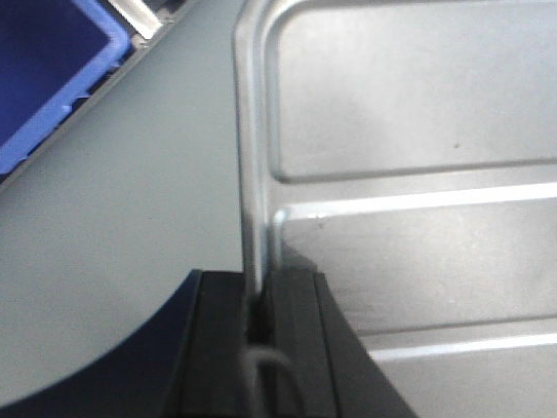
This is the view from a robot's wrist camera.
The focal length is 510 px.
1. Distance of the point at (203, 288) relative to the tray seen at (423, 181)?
Roughly 5.8 cm
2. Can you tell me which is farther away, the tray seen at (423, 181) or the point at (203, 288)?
The tray seen at (423, 181)
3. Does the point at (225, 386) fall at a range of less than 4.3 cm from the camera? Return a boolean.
False
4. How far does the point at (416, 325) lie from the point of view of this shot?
Roughly 13.9 cm
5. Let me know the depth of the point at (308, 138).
Roughly 11.4 cm
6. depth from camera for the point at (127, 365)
Roughly 7.3 cm
